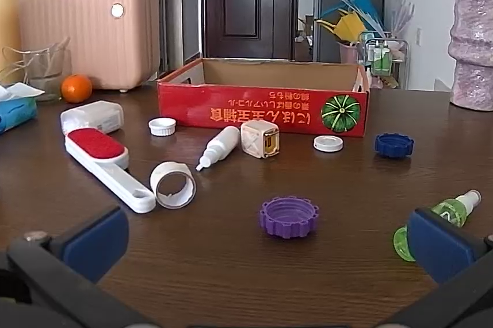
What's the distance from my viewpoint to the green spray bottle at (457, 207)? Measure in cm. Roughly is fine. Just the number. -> 37
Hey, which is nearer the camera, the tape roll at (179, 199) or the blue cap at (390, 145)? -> tape roll
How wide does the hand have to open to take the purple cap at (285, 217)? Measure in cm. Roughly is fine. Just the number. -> 5
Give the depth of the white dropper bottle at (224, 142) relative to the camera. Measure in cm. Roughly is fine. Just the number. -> 55
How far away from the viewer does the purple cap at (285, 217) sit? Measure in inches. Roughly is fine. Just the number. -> 15
